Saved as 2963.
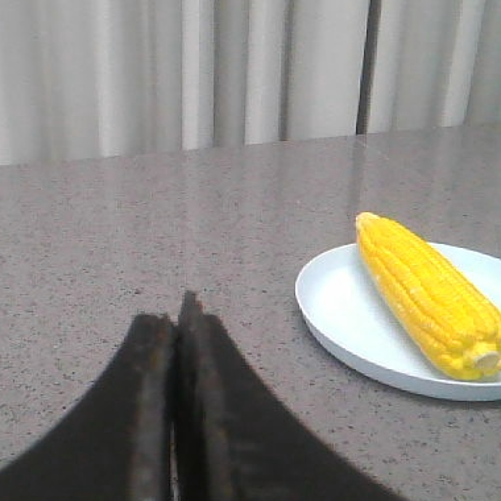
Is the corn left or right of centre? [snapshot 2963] right
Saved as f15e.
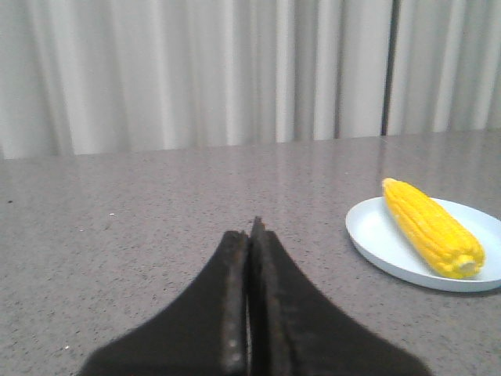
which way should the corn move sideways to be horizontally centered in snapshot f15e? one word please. left
